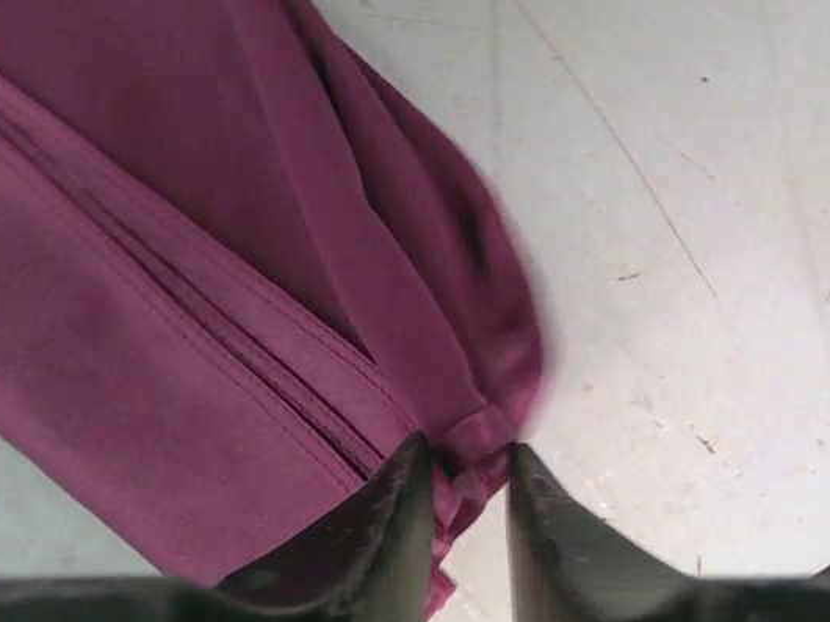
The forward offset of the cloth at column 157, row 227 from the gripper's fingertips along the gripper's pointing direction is 79 mm.
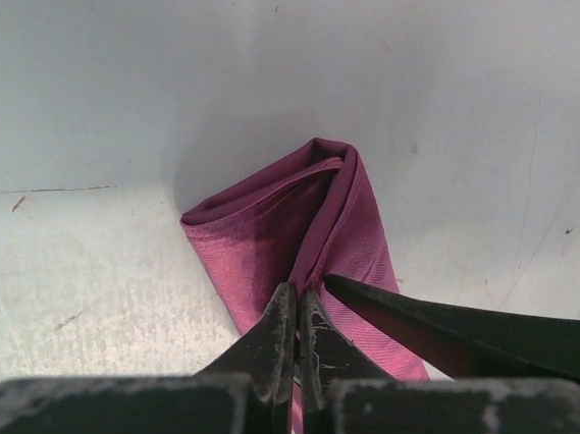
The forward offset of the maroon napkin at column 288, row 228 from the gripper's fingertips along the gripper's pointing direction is 42 mm.
